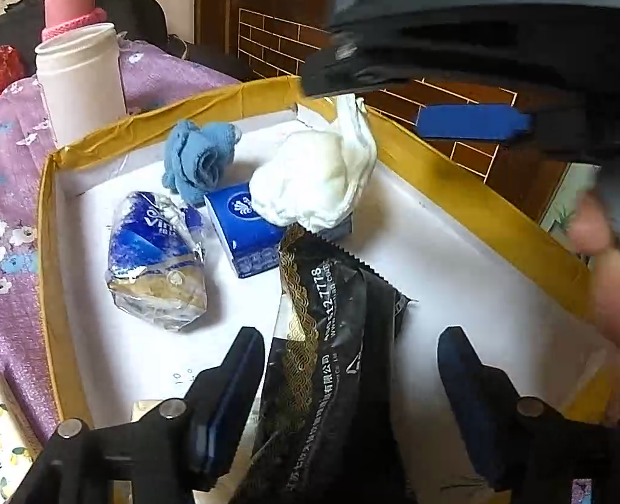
Is the point at (432, 391) nearer to the camera than the point at (495, 313), or the other way round? Answer: The point at (432, 391).
Is the point at (599, 352) nearer the camera than the point at (507, 459), or is it the reverse? Answer: The point at (507, 459).
which of the point at (116, 22) and the point at (588, 278) does the camera see from farther away Answer: The point at (116, 22).
Tell me how far into the scene the point at (482, 333) sits, measured from the camera. Answer: 0.175 meters.
I'm wondering how far the point at (482, 333) is from the point at (432, 391). Answer: 0.044 meters.
